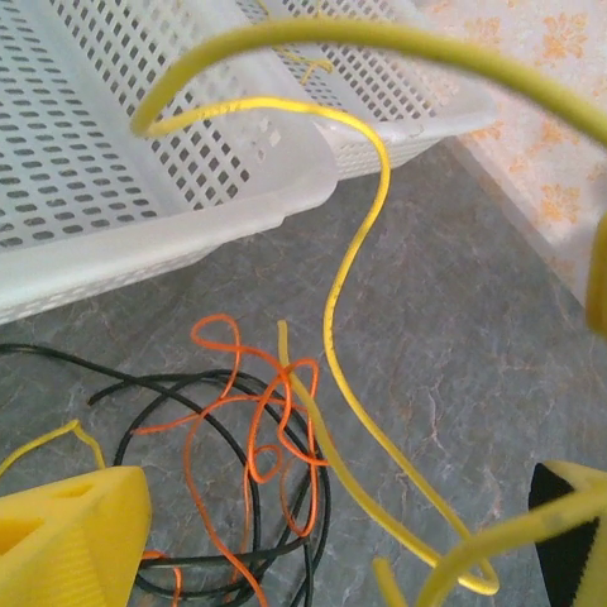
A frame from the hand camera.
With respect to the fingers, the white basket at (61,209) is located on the left.
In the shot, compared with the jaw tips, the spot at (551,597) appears lower.
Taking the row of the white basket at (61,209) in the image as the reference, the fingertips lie below it.
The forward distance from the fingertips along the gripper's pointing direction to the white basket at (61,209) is 19.9 centimetres.
